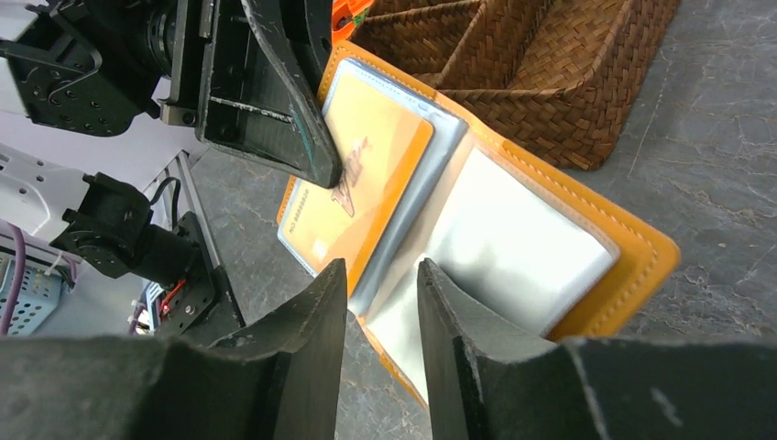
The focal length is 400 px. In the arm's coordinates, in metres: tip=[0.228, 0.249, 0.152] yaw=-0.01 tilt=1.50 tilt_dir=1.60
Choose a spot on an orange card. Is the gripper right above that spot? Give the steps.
Orange card: at (366, 183)
Spot straight below the gripper: (395, 276)
Offset right in the image ~ 0.000 m
Offset up in the image ~ 0.033 m
Image right, in the arm's axes = (cos(yaw), sin(yaw)) = (cos(-0.01), sin(-0.01)) = (1.000, -0.010)
Image up, in the arm's axes = (-sin(yaw), cos(yaw)) = (0.010, 1.000)
Move = offset right * image right + offset up * image up = 0.000 * (1.000, -0.010) + 0.033 * (0.010, 1.000) = (0.000, 0.033) m
Goal = tip + move = (0.228, 0.249) + (0.000, 0.033) = (0.228, 0.282) m
Length of the move = sqrt(0.000**2 + 0.033**2) = 0.033 m
Lined up (within 0.02 m)? 0.033 >= 0.02, so no
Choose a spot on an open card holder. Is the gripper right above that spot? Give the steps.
Open card holder: at (641, 257)
Spot straight below the gripper: (395, 276)
Offset right in the image ~ 0.081 m
Offset up in the image ~ -0.018 m (measured parallel to the ground, though from here the point appears above the landing spot)
Image right, in the arm's axes = (cos(yaw), sin(yaw)) = (cos(-0.01), sin(-0.01)) = (1.000, -0.010)
Image up, in the arm's axes = (-sin(yaw), cos(yaw)) = (0.010, 1.000)
Move = offset right * image right + offset up * image up = 0.081 * (1.000, -0.010) + (-0.018) * (0.010, 1.000) = (0.081, -0.019) m
Goal = tip + move = (0.228, 0.249) + (0.081, -0.019) = (0.309, 0.230) m
Length of the move = sqrt(0.081**2 + (-0.019)**2) = 0.083 m
Lined up (within 0.02 m)? 0.083 >= 0.02, so no
